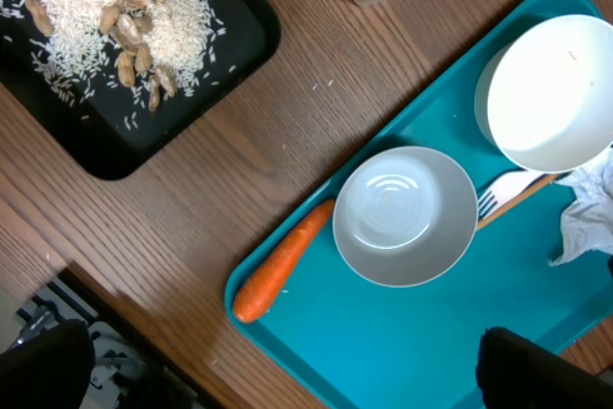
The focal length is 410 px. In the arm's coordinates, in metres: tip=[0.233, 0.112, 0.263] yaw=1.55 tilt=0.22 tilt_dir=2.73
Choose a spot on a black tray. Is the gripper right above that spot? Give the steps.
Black tray: at (111, 148)
Spot straight below the gripper: (260, 160)
Offset right in the image ≈ -0.125 m
Offset up in the image ≈ 0.010 m
Image right, in the arm's axes = (cos(yaw), sin(yaw)) = (cos(1.55), sin(1.55)) = (0.021, 1.000)
Image up, in the arm's axes = (-sin(yaw), cos(yaw)) = (-1.000, 0.021)
Move = offset right * image right + offset up * image up = -0.125 * (0.021, 1.000) + 0.010 * (-1.000, 0.021) = (-0.013, -0.125) m
New position = tip + move = (0.233, 0.112) + (-0.013, -0.125) = (0.220, -0.013) m
Distance to move = sqrt((-0.013)^2 + (-0.125)^2) = 0.126 m
Lined up (within 0.02 m)? 0.126 >= 0.02, so no
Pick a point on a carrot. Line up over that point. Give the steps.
Carrot: at (255, 297)
Spot straight below the gripper: (260, 160)
Offset right in the image ≈ -0.005 m
Offset up in the image ≈ -0.118 m
Image right, in the arm's axes = (cos(yaw), sin(yaw)) = (cos(1.55), sin(1.55)) = (0.021, 1.000)
Image up, in the arm's axes = (-sin(yaw), cos(yaw)) = (-1.000, 0.021)
Move = offset right * image right + offset up * image up = -0.005 * (0.021, 1.000) + (-0.118) * (-1.000, 0.021) = (0.118, -0.007) m
New position = tip + move = (0.233, 0.112) + (0.118, -0.007) = (0.351, 0.105) m
Distance to move = sqrt(0.118^2 + (-0.007)^2) = 0.118 m
Lined up already (within 0.02 m)? 0.118 >= 0.02, so no
